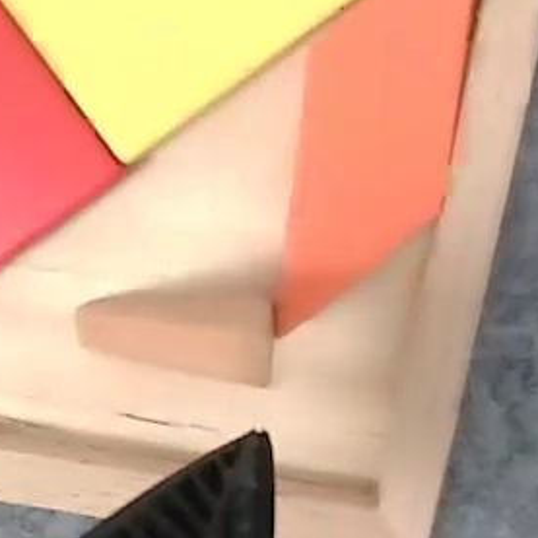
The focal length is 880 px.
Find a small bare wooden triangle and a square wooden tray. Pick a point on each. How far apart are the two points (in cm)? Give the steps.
Small bare wooden triangle: at (179, 331), depth ≈ 15.3 cm
Square wooden tray: at (459, 342), depth ≈ 15.4 cm
Difference across the image ≈ 4.9 cm
Depth difference = 15.4 − 15.3 = 0.1 cm
Straight-line distance = √(difference across the image² + depth difference²) = √(4.9² + 0.1²) = 4.9 cm
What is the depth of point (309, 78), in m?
0.15
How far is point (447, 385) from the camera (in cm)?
15.5
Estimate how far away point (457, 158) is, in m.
0.15
